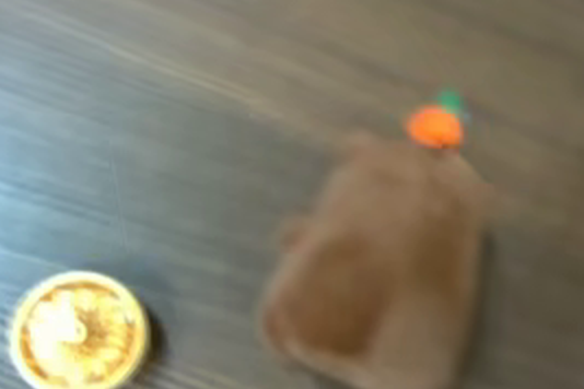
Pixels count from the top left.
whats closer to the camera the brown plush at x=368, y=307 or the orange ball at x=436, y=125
the brown plush
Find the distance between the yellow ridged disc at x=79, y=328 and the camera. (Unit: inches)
11.0 in
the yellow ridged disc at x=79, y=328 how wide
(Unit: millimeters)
51 mm
